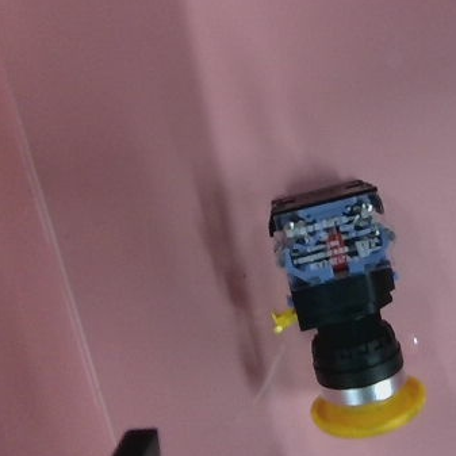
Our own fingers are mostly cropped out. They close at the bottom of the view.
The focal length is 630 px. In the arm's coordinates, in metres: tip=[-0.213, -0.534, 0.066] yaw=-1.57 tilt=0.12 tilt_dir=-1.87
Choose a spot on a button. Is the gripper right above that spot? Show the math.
Button: at (345, 298)
Where the gripper would land: (326, 383)
Error right in the picture ≈ 0.006 m
Error up in the picture ≈ 0.028 m
Picture right, in the arm's axes = (cos(yaw), sin(yaw)) = (cos(-1.57), sin(-1.57)) = (0.001, -1.000)
Picture up, in the arm's axes = (-sin(yaw), cos(yaw)) = (1.000, 0.001)
Move = error right × picture right + error up × picture up = 0.006 × (0.001, -1.000) + 0.028 × (1.000, 0.001) = (0.028, -0.006) m
Goal = tip + move = (-0.213, -0.534) + (0.028, -0.006) = (-0.185, -0.540) m
Distance to move = √(0.028² + (-0.006)²) = 0.029 m
Lined up (within 0.02 m)? 0.029 ≥ 0.02, so no
